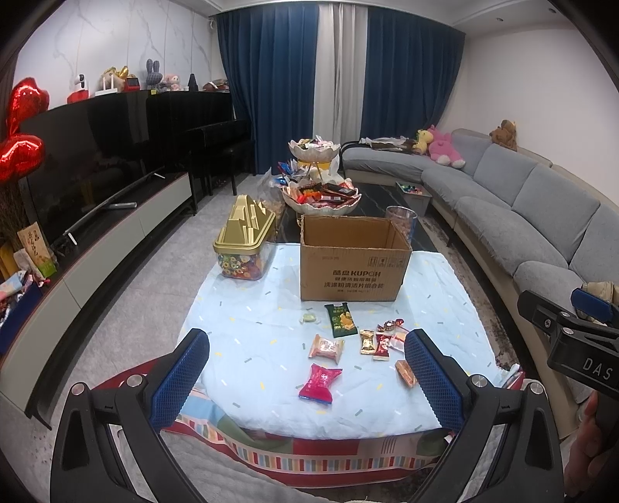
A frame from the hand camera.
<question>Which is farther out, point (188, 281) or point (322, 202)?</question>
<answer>point (188, 281)</answer>
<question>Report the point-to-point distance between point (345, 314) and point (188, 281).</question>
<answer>about 1022 millimetres</answer>
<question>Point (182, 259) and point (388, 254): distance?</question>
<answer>about 1310 millimetres</answer>
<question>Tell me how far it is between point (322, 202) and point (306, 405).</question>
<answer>about 611 millimetres</answer>
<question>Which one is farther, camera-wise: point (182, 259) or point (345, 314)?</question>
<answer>point (182, 259)</answer>
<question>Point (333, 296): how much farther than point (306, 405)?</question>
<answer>about 188 millimetres</answer>
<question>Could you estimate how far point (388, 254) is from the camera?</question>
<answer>about 463 millimetres</answer>
